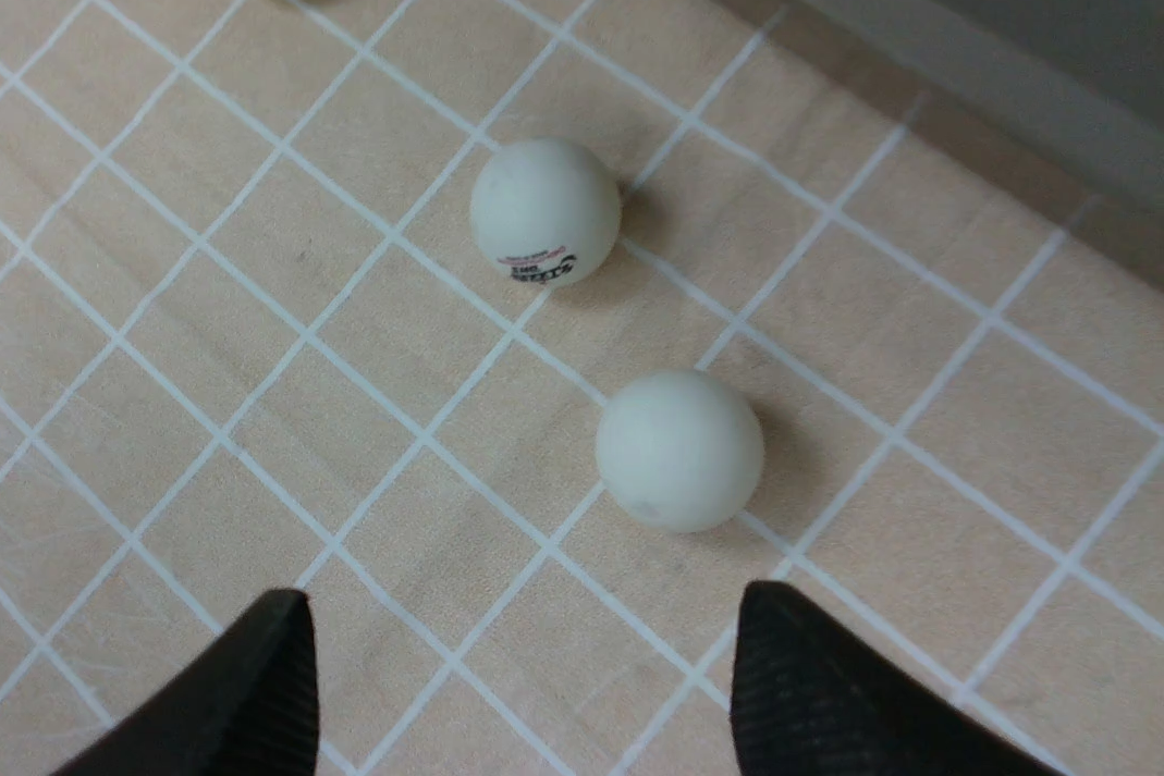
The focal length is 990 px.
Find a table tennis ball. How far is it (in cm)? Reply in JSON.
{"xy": [547, 202], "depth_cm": 24.5}
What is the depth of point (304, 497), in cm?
28.1
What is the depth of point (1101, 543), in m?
0.234
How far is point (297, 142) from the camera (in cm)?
30.8
